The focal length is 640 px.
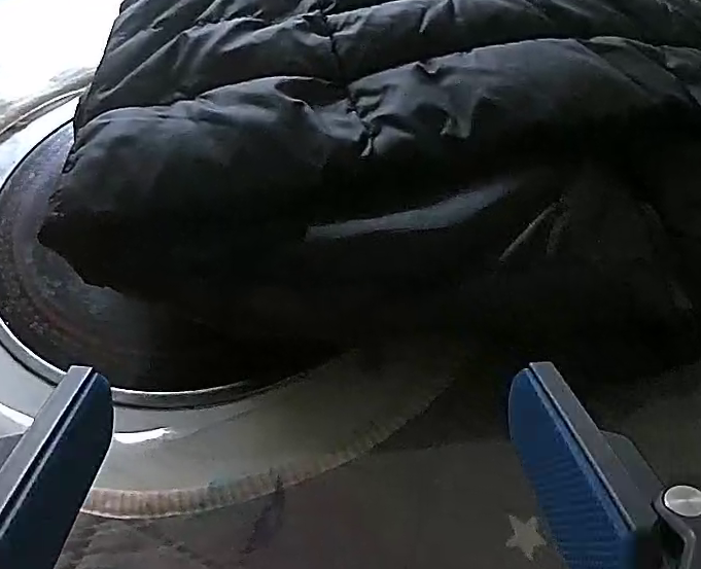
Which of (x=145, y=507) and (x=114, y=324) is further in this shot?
(x=114, y=324)

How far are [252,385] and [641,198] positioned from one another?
202 mm

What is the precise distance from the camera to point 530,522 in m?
0.254

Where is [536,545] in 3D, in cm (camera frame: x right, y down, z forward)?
(8.0, 11.3, 24.6)

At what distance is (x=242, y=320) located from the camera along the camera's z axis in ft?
0.896

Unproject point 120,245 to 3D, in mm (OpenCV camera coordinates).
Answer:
(-95, -15, 251)

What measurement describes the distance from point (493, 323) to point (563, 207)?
58 mm

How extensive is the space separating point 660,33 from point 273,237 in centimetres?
24.8

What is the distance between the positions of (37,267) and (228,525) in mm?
195

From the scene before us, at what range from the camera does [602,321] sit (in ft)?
0.879

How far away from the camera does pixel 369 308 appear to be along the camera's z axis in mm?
266

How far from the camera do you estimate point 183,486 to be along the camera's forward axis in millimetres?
258

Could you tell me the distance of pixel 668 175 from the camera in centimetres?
27.3

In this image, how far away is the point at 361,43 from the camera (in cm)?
29.5

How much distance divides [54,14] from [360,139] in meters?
0.473

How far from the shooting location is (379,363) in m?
0.306

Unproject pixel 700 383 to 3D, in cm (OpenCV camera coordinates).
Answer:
(18.4, 5.7, 29.4)

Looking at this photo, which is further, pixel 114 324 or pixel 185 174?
pixel 114 324

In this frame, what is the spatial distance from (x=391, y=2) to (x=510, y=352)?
0.195 meters

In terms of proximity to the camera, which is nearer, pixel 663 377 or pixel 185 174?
pixel 185 174

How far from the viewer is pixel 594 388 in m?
0.297
